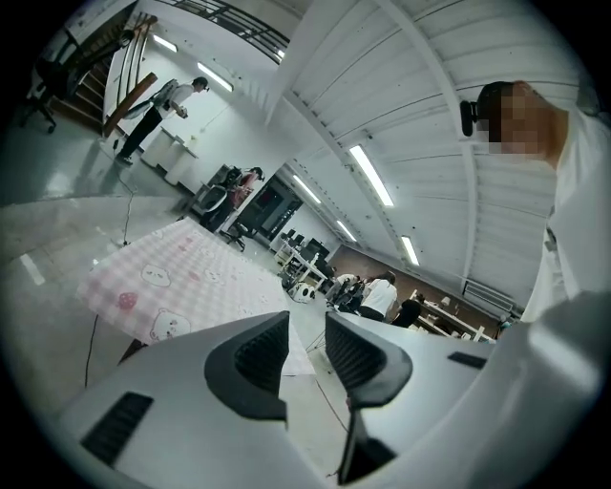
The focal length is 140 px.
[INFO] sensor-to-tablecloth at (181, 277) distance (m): 0.34
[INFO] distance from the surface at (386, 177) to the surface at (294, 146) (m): 2.40
